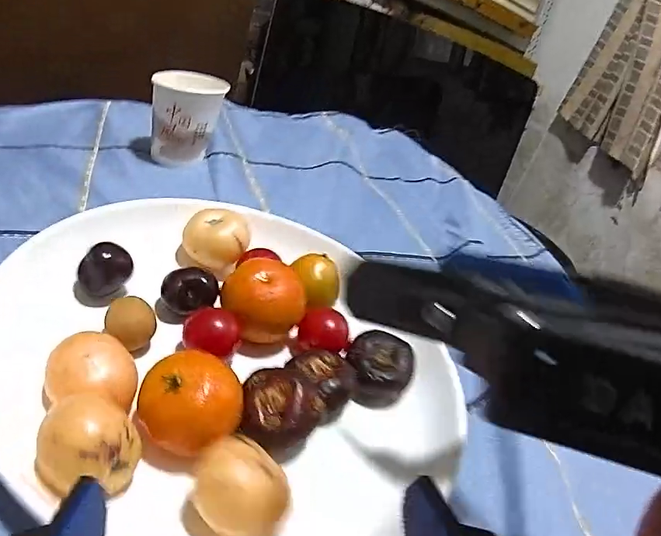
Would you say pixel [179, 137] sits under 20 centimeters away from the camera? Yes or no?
No.
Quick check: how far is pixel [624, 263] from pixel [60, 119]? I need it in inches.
~61.5 inches.
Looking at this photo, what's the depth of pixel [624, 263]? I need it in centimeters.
~136.8 centimeters.
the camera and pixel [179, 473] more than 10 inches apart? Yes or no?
No.
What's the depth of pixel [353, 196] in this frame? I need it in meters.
~0.500 meters.
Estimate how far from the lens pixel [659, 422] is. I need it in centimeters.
~6.9 centimeters.
